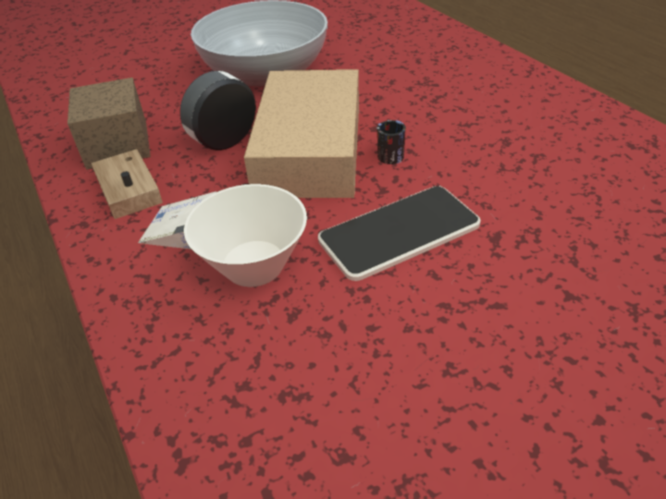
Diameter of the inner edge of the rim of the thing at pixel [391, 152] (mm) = 26 mm
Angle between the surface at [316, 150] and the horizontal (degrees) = 0°
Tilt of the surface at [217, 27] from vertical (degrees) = 19°
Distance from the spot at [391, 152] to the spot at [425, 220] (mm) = 110 mm
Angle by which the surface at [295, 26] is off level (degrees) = 61°
